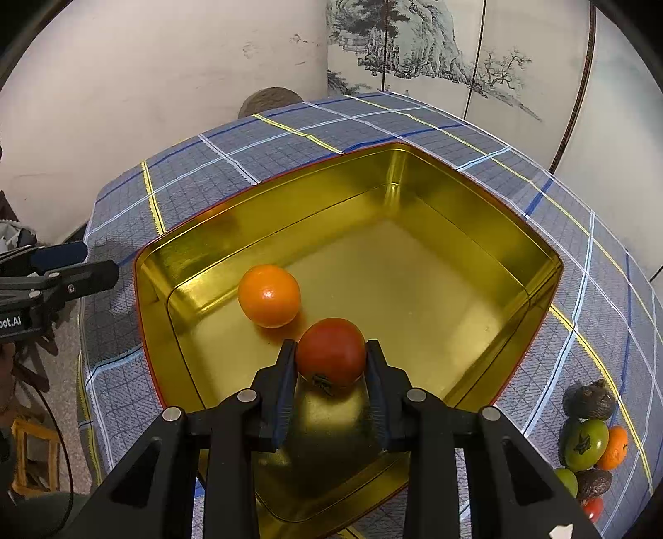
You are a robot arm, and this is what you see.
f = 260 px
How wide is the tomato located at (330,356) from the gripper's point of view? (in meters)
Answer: approx. 0.030 meters
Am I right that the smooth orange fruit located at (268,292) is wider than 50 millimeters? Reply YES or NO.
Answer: NO
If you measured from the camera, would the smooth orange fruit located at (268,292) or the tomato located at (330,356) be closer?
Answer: the tomato
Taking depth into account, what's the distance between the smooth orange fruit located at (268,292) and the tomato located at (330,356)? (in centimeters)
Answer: approx. 5.2 centimeters
